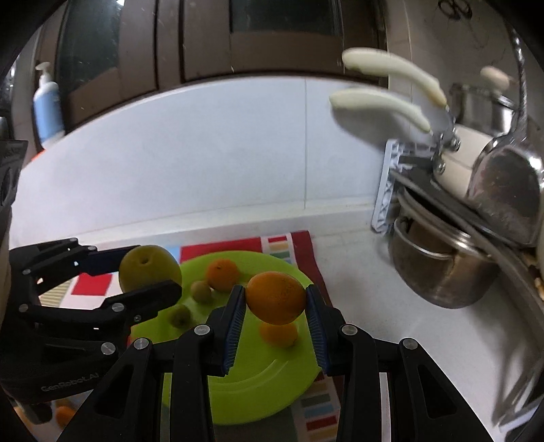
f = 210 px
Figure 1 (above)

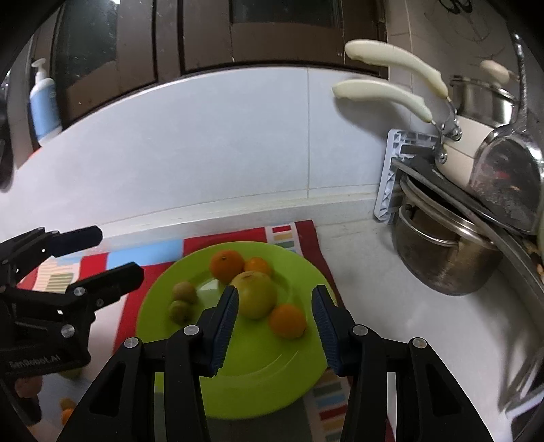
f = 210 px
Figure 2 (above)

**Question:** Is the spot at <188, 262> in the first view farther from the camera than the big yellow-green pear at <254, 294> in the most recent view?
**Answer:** yep

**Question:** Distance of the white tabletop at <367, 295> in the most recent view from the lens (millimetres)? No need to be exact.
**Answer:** around 230 mm

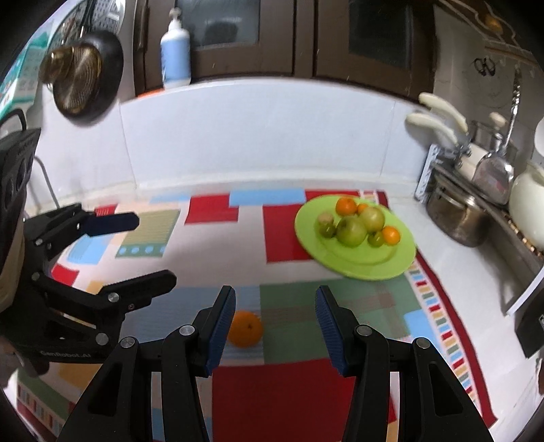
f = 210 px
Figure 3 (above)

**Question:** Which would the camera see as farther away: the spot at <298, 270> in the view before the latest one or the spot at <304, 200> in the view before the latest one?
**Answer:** the spot at <304, 200> in the view before the latest one

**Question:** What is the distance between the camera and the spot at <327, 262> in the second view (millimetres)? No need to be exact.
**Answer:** around 279 mm

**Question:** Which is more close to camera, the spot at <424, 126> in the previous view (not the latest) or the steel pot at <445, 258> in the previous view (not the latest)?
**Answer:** the steel pot at <445, 258> in the previous view (not the latest)

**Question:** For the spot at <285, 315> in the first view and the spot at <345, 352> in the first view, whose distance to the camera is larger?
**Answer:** the spot at <285, 315> in the first view

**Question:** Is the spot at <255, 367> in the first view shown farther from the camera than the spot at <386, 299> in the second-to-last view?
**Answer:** nope

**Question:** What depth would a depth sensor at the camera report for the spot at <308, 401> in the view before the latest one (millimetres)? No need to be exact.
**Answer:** around 139 mm

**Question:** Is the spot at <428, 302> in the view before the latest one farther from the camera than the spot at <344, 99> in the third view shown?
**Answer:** nope

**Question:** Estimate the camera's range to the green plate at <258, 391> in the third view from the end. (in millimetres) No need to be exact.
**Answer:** around 145 mm

